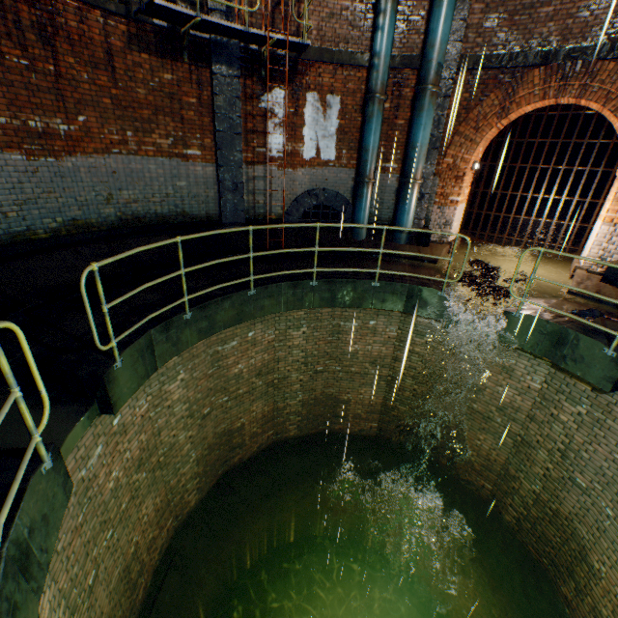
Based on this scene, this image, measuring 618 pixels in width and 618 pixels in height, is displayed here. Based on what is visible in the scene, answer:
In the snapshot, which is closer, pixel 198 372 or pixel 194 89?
pixel 198 372

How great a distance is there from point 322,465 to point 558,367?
728cm

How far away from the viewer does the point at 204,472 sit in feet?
23.6

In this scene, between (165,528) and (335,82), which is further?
(335,82)

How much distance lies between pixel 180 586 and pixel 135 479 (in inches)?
170

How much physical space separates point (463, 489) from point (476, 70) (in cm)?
1074

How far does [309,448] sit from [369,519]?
13.1 ft

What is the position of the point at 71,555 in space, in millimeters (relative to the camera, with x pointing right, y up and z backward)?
(-2729, -2840, -3557)

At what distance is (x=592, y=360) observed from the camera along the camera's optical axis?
16.7ft

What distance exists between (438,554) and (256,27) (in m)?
15.2

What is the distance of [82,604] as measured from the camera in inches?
147

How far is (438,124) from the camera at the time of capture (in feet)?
27.1

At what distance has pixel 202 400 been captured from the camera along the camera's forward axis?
21.3 feet

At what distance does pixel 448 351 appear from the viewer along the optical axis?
7426 millimetres

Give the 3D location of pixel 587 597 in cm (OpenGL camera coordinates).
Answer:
(494, -511, -548)

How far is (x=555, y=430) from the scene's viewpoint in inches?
237

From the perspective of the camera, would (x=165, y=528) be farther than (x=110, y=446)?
Yes

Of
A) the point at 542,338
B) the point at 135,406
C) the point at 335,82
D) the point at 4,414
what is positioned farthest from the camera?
the point at 335,82

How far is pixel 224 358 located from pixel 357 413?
451 cm

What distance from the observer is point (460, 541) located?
8688 mm

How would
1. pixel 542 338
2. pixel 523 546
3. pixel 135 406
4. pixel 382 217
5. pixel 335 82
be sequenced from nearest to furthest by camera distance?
pixel 135 406, pixel 542 338, pixel 523 546, pixel 335 82, pixel 382 217

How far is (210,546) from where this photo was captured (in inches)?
329

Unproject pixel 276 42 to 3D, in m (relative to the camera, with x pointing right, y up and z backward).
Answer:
(-0.74, 6.12, -7.11)
